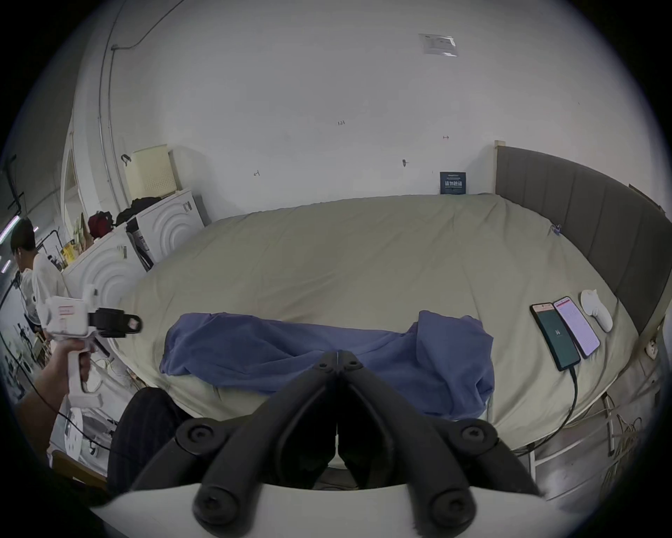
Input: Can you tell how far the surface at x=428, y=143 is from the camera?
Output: Approx. 931 mm.
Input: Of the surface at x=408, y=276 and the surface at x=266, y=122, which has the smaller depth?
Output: The surface at x=408, y=276.
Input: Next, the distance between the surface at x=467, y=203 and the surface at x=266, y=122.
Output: Approx. 1267 mm.
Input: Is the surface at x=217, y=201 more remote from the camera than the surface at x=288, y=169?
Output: Yes.
